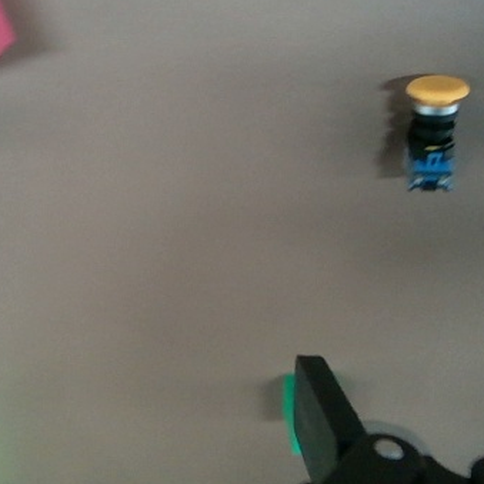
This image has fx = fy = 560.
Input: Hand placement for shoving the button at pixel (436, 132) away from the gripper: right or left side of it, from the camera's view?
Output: Left.
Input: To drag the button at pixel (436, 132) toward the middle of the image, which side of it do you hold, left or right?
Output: Left.
